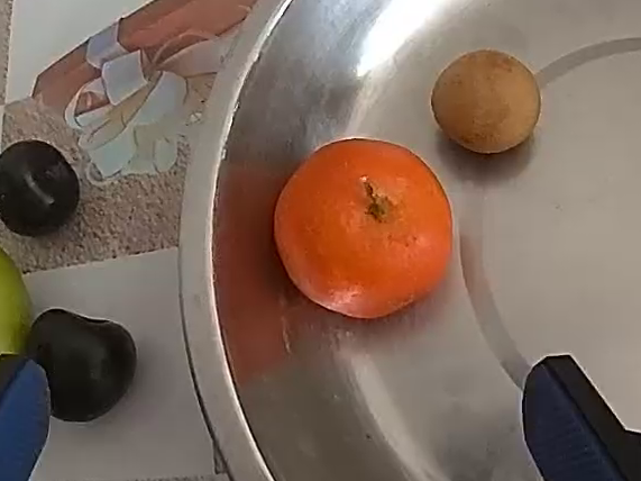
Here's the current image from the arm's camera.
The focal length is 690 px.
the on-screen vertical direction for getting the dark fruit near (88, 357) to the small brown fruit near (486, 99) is up
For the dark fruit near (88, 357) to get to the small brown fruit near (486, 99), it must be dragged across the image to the right.
